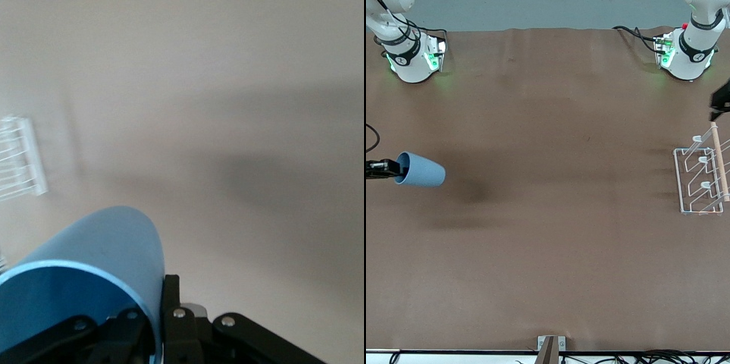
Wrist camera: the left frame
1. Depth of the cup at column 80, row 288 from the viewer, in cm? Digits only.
19.2
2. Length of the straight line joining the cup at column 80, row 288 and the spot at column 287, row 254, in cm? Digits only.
33.9
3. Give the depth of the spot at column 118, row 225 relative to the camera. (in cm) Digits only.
16.0
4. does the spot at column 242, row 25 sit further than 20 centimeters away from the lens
Yes.
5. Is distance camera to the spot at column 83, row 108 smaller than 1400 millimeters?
Yes.
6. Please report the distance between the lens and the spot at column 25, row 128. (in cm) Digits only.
85.4
